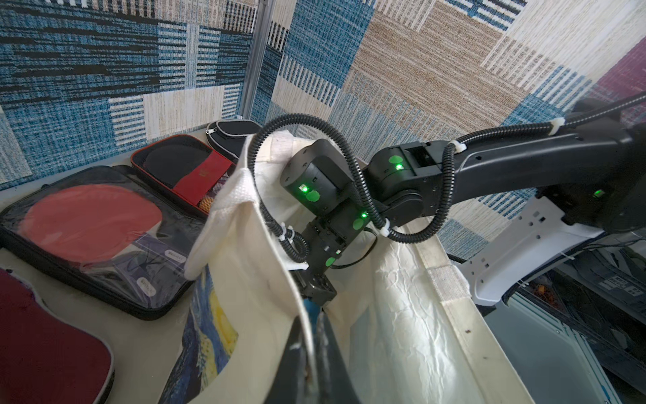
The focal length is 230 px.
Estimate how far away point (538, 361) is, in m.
0.546
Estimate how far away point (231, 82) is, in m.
0.712
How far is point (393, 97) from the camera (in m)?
0.615
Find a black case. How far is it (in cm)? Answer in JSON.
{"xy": [99, 279], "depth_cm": 30.5}
